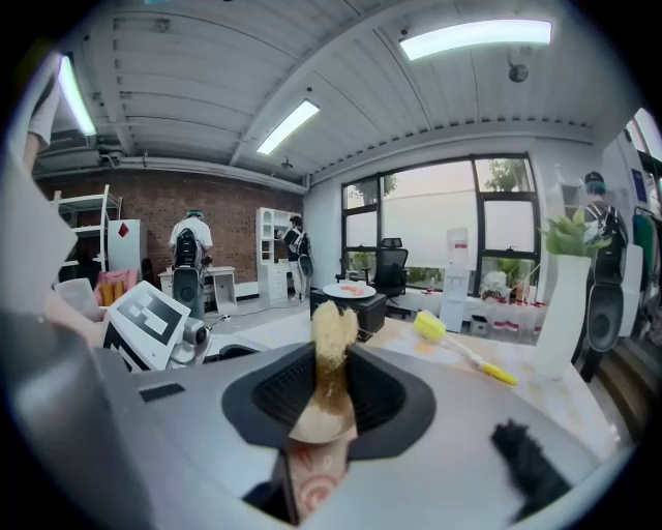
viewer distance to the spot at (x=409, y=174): 2.47 meters.
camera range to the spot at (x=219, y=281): 2.45 meters.
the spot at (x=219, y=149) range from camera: 2.07 meters.
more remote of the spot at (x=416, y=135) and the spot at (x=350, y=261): The spot at (x=350, y=261).
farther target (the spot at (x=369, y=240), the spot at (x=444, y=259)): The spot at (x=369, y=240).
